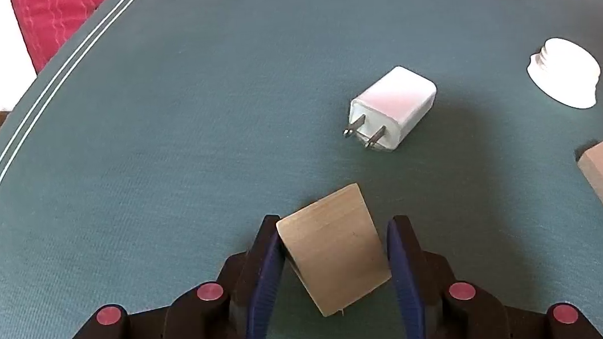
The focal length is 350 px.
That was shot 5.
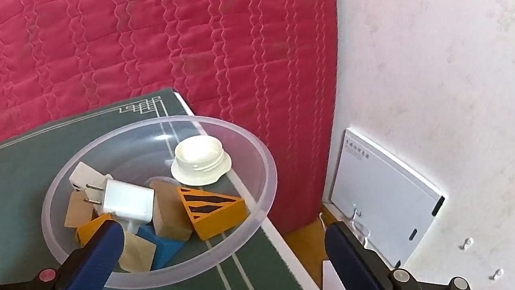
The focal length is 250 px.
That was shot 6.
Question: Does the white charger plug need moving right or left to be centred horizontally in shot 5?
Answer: Left

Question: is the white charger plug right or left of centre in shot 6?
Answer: Left

